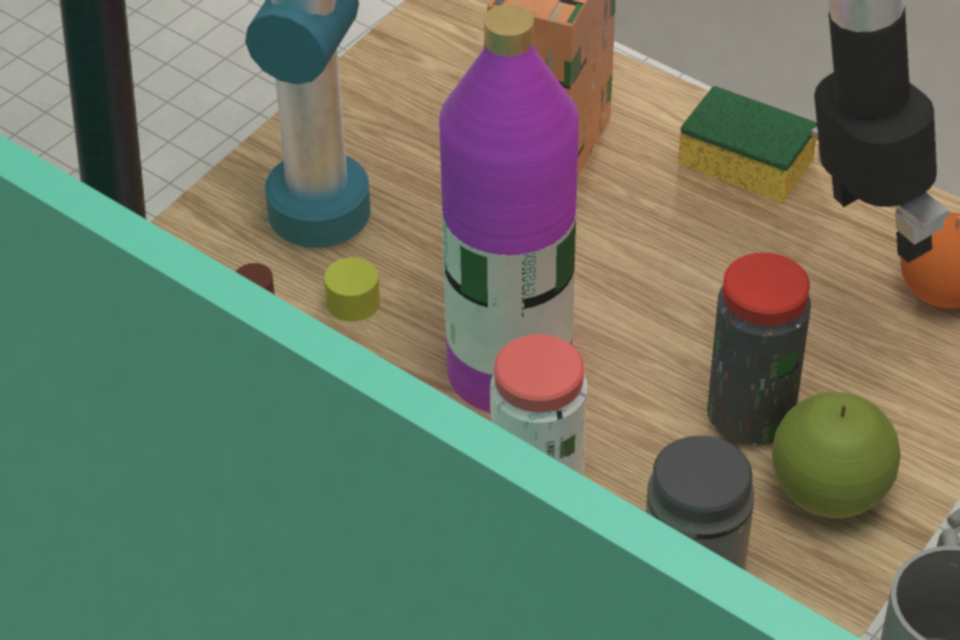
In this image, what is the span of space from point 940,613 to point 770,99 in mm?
1521

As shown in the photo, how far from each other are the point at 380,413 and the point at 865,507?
0.584 meters

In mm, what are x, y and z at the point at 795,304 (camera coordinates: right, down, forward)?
(202, -10, 1401)

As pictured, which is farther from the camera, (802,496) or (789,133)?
(789,133)

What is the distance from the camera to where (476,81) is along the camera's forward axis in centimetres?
134.1

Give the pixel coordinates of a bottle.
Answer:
(506, 203)

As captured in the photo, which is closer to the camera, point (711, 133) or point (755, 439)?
point (755, 439)

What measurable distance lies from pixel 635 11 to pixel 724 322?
1.566m

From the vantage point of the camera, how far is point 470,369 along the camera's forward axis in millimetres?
1495

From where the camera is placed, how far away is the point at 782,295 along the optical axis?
1.406 meters

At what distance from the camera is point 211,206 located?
1664 millimetres

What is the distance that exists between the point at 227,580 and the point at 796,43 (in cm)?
191.2

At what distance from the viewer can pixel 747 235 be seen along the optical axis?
5.367ft

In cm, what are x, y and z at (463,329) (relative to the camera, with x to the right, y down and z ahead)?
(-1.1, 0.6, 147.2)

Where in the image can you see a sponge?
(747, 143)

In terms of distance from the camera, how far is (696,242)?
1631 mm

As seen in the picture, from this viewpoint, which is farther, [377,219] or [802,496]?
[377,219]

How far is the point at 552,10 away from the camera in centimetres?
156.1

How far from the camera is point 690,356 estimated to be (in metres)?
1.552
